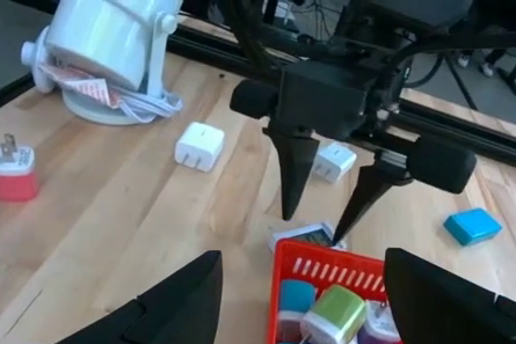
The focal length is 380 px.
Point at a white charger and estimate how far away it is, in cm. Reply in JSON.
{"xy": [200, 145], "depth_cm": 37.9}
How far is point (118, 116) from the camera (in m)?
0.399
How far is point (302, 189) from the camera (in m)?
0.321
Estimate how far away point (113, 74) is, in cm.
36.0
